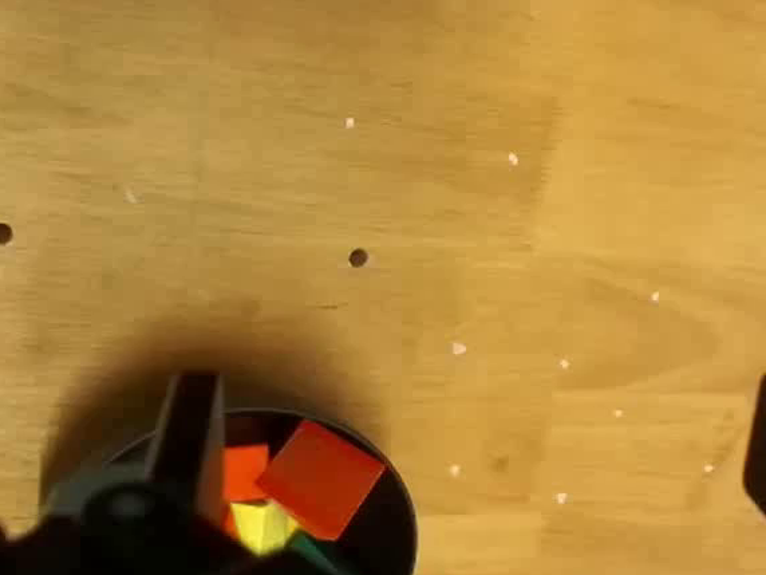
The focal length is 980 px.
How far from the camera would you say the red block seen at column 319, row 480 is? 17.3 in.
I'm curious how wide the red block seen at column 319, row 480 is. 1.7 in.
